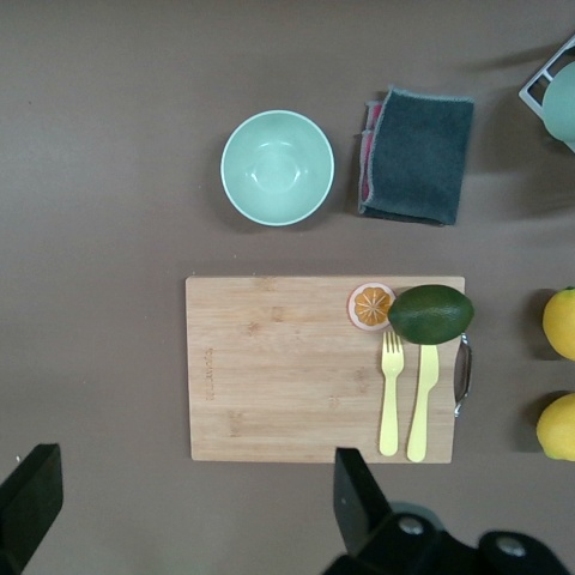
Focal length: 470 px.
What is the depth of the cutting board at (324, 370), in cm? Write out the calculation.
True span ≈ 23.8 cm
Endpoints: (324, 277), (324, 462)
Span in pixels = 462 - 277 = 185 px
Depth = focal length × true span / span in pixels = 470 × 23.8 / 185 = 60.5 cm
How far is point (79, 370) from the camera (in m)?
0.60
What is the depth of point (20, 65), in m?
0.55
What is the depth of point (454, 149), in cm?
51.6
